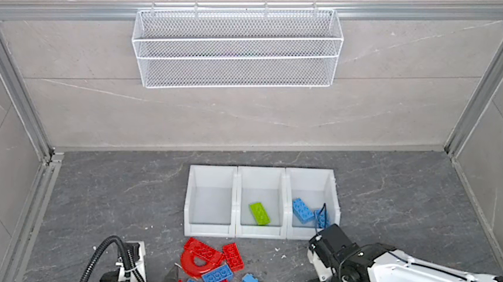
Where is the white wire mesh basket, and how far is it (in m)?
(305, 53), 0.898 m
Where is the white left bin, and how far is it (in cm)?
(210, 209), 108.8 cm
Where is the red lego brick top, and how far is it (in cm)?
(231, 251), 99.9 cm
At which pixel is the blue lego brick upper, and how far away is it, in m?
(221, 273), 0.958 m
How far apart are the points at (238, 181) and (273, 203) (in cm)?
11.2
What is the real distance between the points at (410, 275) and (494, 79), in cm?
72.9
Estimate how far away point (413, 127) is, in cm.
121.7
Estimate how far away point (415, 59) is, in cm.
105.0
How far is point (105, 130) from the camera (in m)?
1.218
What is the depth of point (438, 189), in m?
1.147
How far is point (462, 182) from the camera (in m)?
1.232
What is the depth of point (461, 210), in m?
1.101
